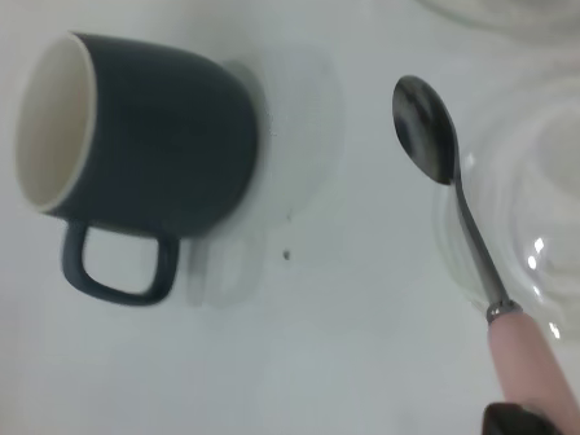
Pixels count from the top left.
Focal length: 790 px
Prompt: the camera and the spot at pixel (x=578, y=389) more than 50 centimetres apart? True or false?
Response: false

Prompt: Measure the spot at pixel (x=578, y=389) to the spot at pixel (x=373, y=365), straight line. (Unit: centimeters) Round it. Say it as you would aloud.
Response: eight centimetres

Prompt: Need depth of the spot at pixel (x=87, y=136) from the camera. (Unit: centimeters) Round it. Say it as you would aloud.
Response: thirty-one centimetres

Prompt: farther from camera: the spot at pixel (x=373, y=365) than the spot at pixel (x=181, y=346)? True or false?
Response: false

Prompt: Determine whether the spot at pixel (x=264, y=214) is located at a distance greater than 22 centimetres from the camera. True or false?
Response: true

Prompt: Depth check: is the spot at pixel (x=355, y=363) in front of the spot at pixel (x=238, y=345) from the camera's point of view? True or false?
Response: true

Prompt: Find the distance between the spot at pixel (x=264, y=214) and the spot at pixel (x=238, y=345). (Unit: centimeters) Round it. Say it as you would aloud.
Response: six centimetres

